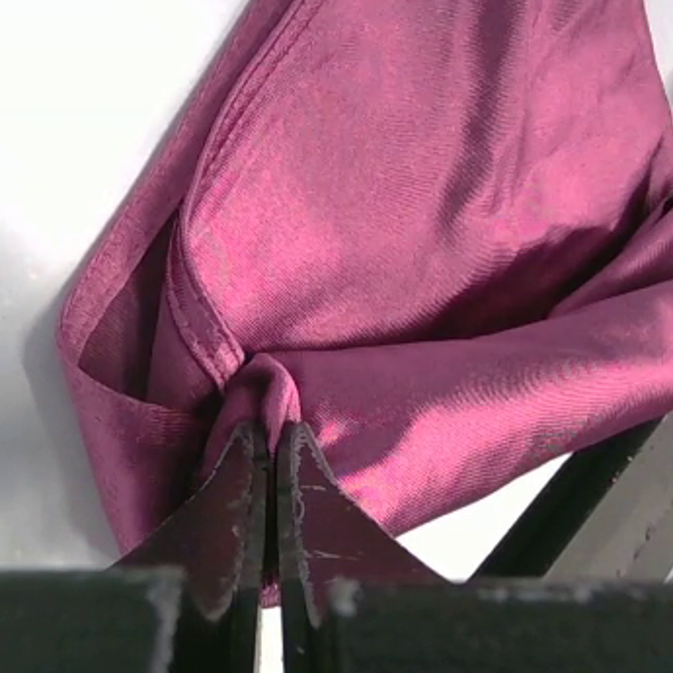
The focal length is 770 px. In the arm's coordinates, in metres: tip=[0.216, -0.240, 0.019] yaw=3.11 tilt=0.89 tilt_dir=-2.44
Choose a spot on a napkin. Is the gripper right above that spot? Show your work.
Napkin: pixel (432, 207)
Going straight down, the gripper lands at: (224, 418)
Error right in the picture ~ 0.063 m
Error up in the picture ~ 0.036 m
Picture right, in the arm's axes = (cos(yaw), sin(yaw)) = (cos(3.11), sin(3.11)) = (-1.000, 0.032)
Picture up, in the arm's axes = (-sin(yaw), cos(yaw)) = (-0.032, -1.000)
Move = error right * picture right + error up * picture up = 0.063 * (-1.000, 0.032) + 0.036 * (-0.032, -1.000) = (-0.064, -0.034) m
Target = tip + move = (0.216, -0.240) + (-0.064, -0.034) = (0.152, -0.274) m
Length of the move = sqrt((-0.064)**2 + (-0.034)**2) = 0.072 m
Lined up (within 0.02 m)? 0.072 >= 0.02, so no
